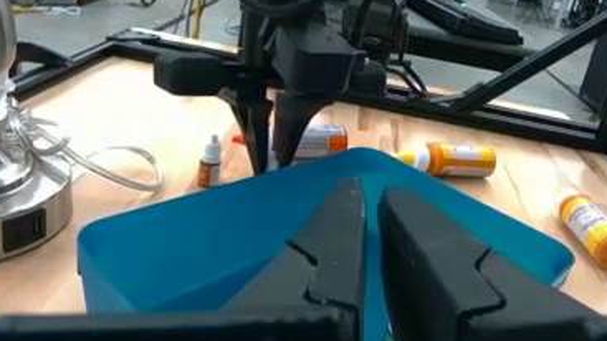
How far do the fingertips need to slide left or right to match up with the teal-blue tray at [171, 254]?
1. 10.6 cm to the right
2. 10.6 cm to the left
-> 2
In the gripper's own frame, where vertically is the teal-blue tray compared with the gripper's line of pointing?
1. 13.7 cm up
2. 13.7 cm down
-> 2
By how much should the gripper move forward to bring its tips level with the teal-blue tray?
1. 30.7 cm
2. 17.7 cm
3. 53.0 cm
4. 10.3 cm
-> 2
